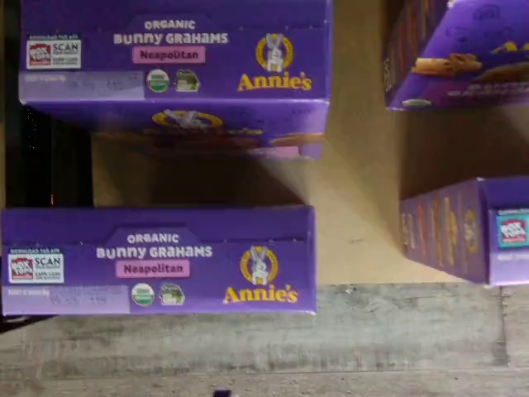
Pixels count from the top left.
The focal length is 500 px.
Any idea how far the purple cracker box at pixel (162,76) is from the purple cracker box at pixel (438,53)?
15.3 cm
